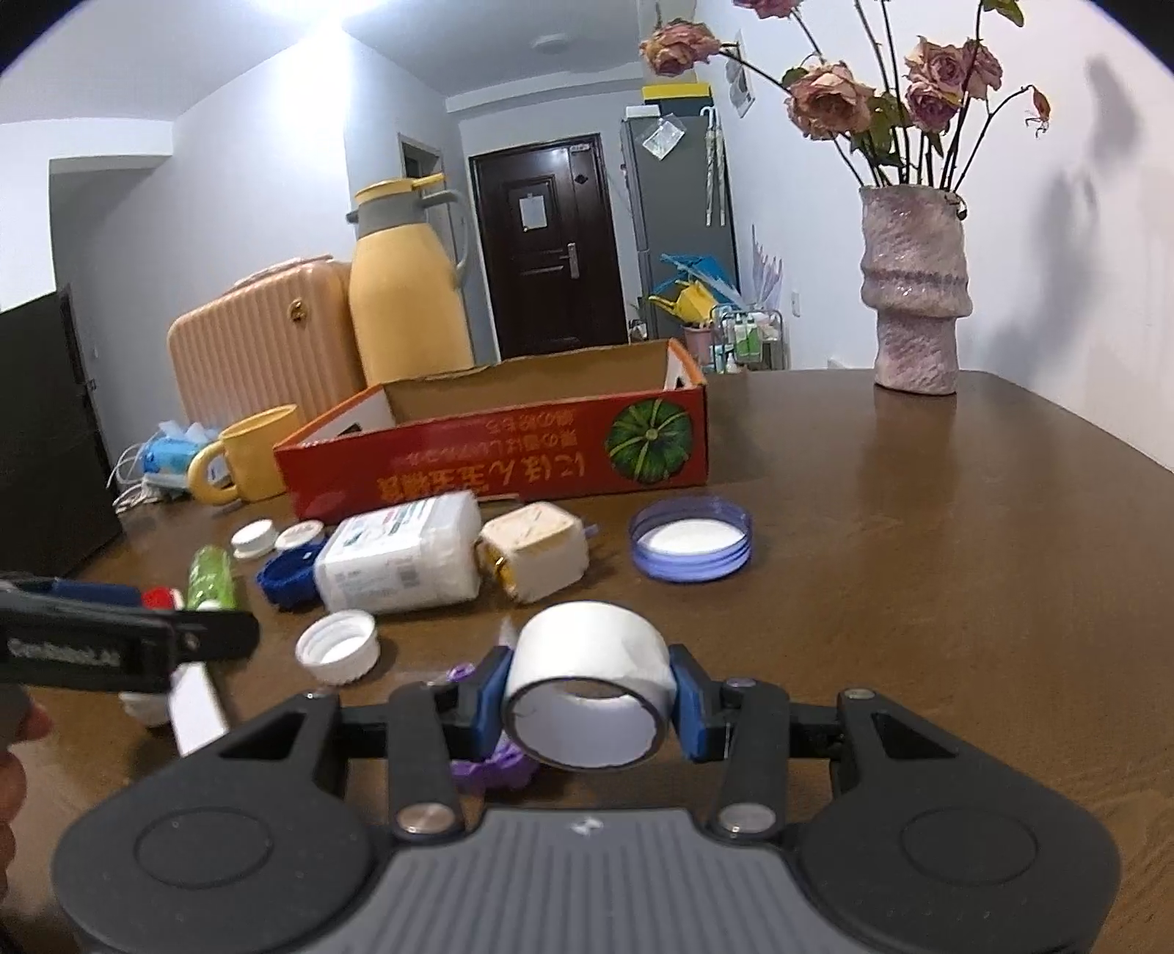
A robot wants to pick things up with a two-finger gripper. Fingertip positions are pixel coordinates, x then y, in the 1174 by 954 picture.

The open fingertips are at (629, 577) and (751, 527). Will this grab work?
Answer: Yes

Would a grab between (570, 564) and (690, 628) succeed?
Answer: No

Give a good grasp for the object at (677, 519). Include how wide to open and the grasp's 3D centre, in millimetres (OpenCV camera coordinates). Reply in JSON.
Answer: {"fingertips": [[613, 553], [770, 545]], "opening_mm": 89, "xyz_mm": [57, 11, 303]}

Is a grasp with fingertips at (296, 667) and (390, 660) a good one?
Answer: Yes

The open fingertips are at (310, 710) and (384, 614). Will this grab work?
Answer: No

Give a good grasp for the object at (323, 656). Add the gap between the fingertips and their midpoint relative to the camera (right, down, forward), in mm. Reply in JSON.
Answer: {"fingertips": [[280, 671], [412, 636]], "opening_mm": 75, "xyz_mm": [-123, 63, 249]}

